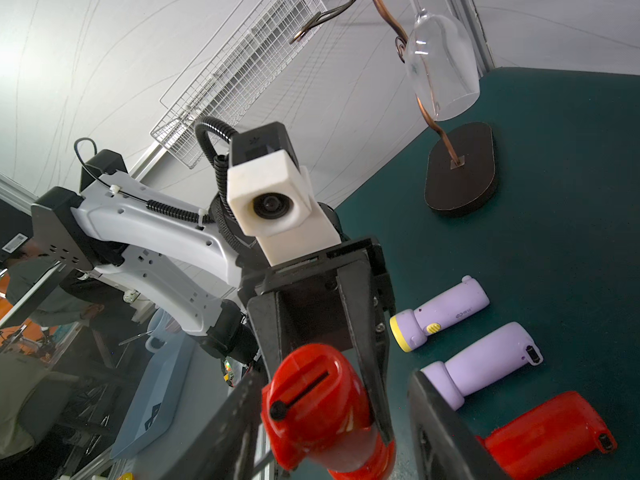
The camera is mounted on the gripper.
Q: From the wrist camera's point of view, how high or low is the red flashlight located at (x=561, y=431) relative to the gripper's aim? Use millimetres.
A: down 137
Q: I need to center on the red flashlight located at (x=561, y=431). Shift left or right?
A: right
Q: What depth does the camera see the red flashlight located at (x=561, y=431) at? Use millimetres.
A: 213
